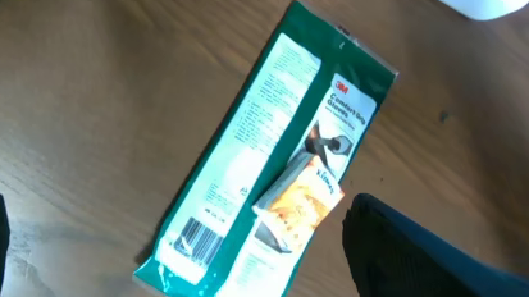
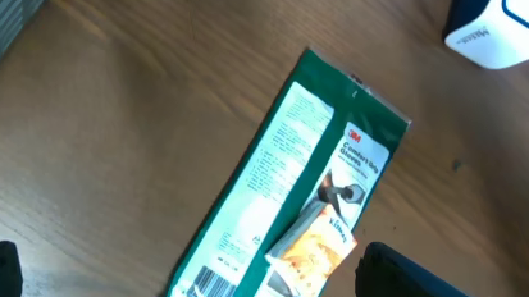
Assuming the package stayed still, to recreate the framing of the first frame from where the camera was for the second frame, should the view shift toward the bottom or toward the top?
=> toward the bottom
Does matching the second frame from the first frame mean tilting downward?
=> no
